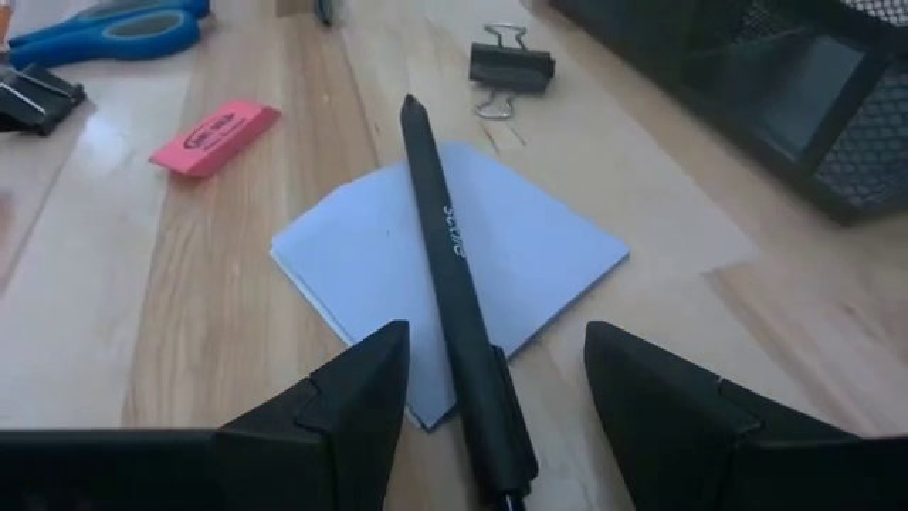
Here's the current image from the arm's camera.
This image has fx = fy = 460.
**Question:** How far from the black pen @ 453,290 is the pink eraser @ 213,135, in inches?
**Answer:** 4.9 in

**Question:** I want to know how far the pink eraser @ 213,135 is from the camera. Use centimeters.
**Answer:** 17.7 cm

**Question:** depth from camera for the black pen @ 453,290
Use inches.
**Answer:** 4.5 in

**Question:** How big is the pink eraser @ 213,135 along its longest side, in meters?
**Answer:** 0.046 m

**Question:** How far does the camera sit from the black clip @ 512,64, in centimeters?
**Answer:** 18.7 cm

